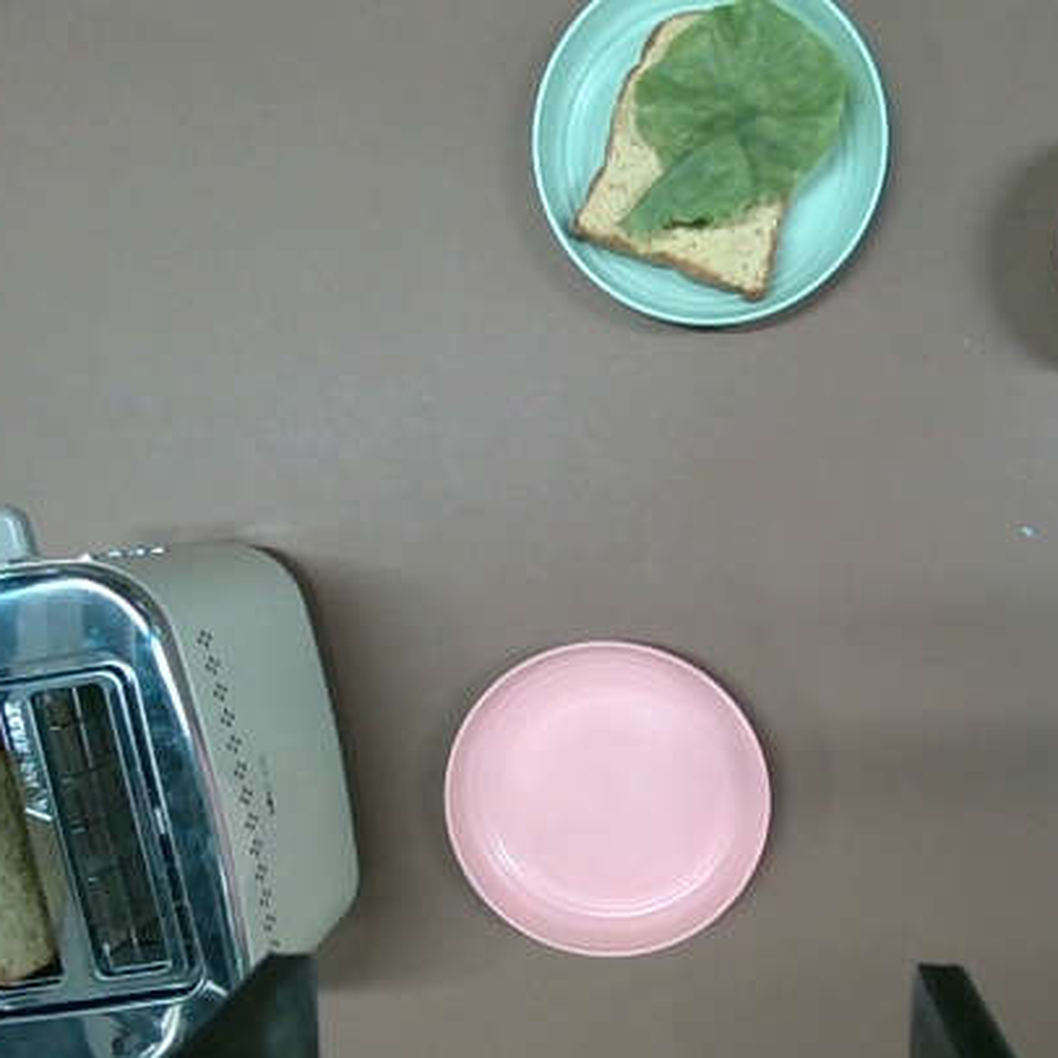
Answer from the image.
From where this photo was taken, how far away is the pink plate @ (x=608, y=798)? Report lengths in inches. 25.1 inches
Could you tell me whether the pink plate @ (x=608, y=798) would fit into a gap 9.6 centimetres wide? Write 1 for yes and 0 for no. 0
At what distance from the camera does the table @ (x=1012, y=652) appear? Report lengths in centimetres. 62.2 centimetres
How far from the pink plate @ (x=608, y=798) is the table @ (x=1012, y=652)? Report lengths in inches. 10.5 inches
